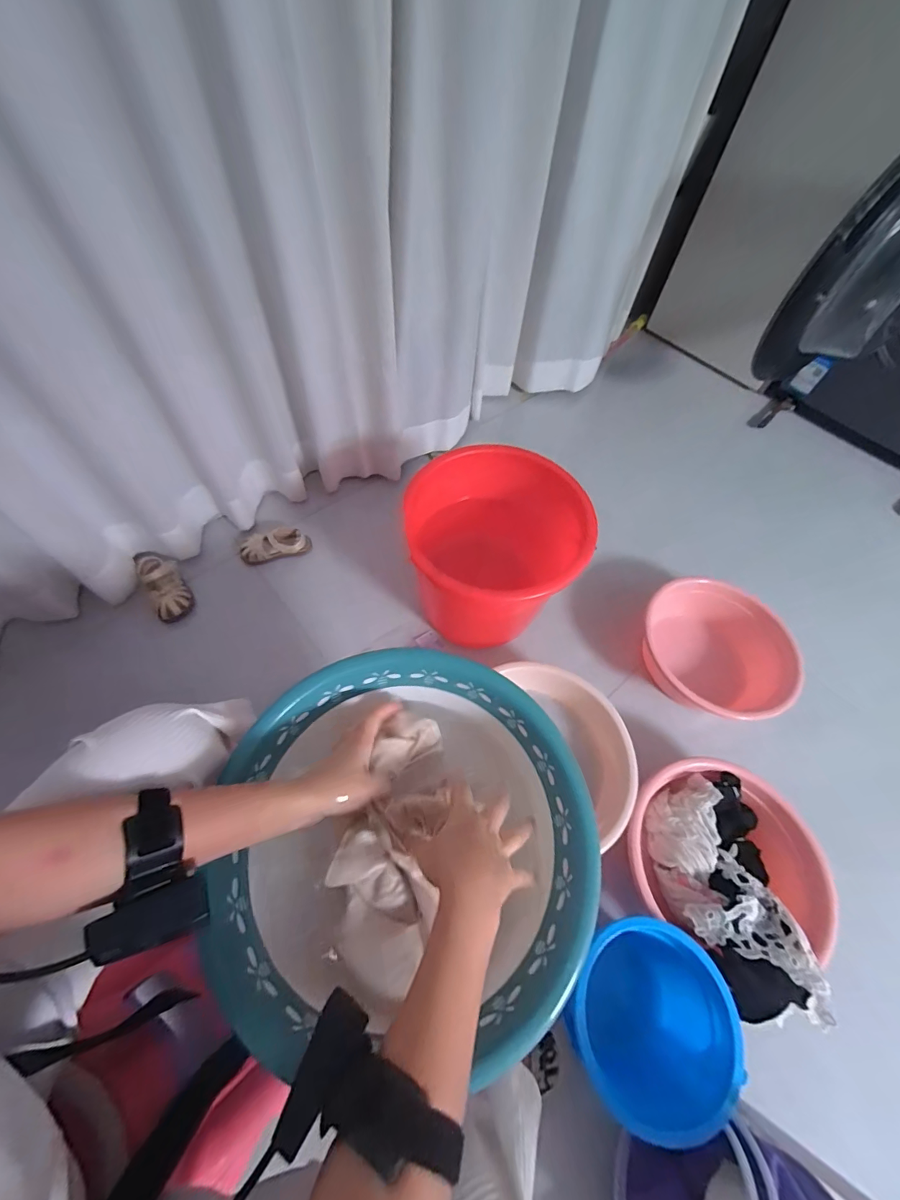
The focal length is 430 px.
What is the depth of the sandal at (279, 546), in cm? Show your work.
Endpoints: (238, 554), (311, 540)
True size ~ 16.8 cm
Size in the image = sqrt((311 - 238)**2 + (554 - 540)**2) = 74 px
Depth = focal length * true size / size in the image = 430 * 16.8 / 74 = 97.6 cm
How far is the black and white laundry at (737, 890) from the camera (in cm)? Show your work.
Endpoints: (679, 786), (780, 1020)
True size ~ 39.1 cm
Size in the image = sqrt((780 - 679)**2 + (1020 - 786)**2) = 255 px
Depth = focal length * true size / size in the image = 430 * 39.1 / 255 = 65.9 cm
